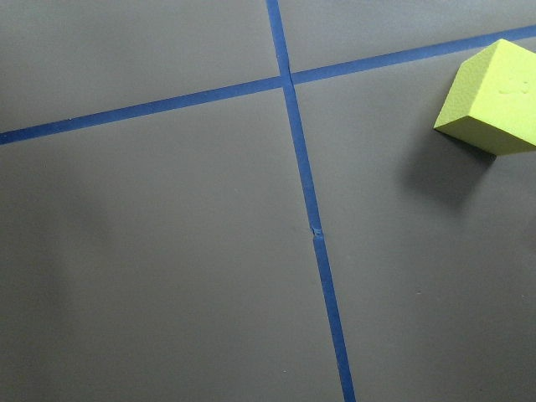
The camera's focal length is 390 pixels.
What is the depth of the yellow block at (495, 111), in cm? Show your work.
Real size ≈ 8.1 cm
Edge pixels: (480, 148), (523, 47)
Size in pixels = √((523 − 480)² + (148 − 47)²) = 110 px
Depth = focal length × real size / size in pixels = 390 × 8.1 / 110 = 28.7 cm
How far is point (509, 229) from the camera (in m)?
0.337
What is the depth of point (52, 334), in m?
0.342
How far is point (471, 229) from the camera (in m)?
0.337
